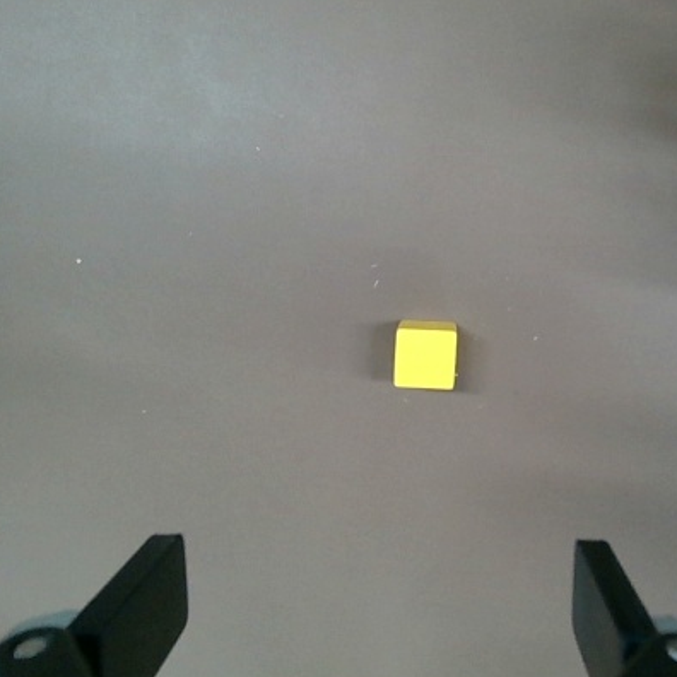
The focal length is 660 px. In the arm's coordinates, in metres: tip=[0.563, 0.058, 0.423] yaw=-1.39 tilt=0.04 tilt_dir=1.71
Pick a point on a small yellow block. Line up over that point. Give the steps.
Small yellow block: pixel (423, 342)
Spot straight below the gripper: (430, 334)
Offset right in the picture ~ -0.006 m
Offset up in the picture ~ -0.007 m
Picture right, in the arm's axes = (cos(yaw), sin(yaw)) = (cos(-1.39), sin(-1.39)) = (0.180, -0.984)
Picture up, in the arm's axes = (-sin(yaw), cos(yaw)) = (0.984, 0.180)
Move = offset right * picture right + offset up * picture up = -0.006 * (0.180, -0.984) + (-0.007) * (0.984, 0.180) = (-0.008, 0.005) m
Target = tip + move = (0.563, 0.058) + (-0.008, 0.005) = (0.555, 0.063) m
Distance to move = sqrt((-0.008)**2 + 0.005**2) = 0.009 m
Lined up already (within 0.02 m)? 0.009 < 0.02, so yes
